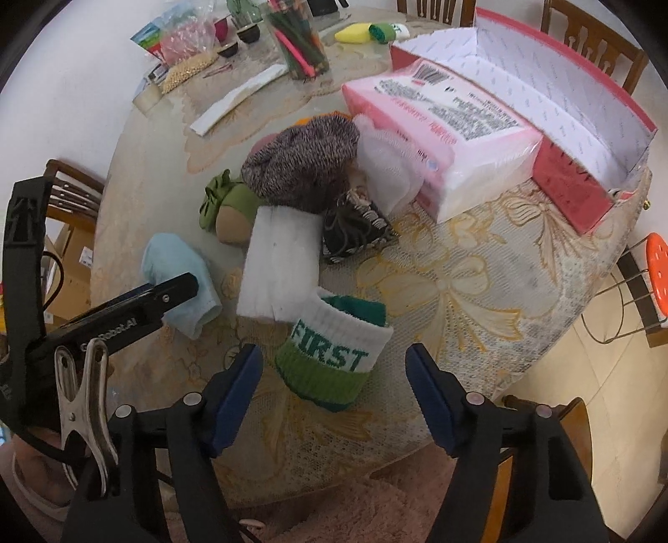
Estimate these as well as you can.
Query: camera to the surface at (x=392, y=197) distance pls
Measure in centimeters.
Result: Approx. 14.5 centimeters.
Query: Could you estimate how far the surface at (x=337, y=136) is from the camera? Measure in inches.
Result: Approx. 5.4 inches.
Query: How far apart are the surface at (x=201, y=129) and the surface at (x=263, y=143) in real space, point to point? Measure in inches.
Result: Approx. 7.3 inches.
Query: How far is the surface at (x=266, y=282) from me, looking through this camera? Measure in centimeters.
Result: Approx. 15.3 centimeters.
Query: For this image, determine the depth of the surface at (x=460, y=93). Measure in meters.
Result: Approx. 0.140 meters.
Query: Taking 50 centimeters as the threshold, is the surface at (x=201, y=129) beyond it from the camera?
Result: No.
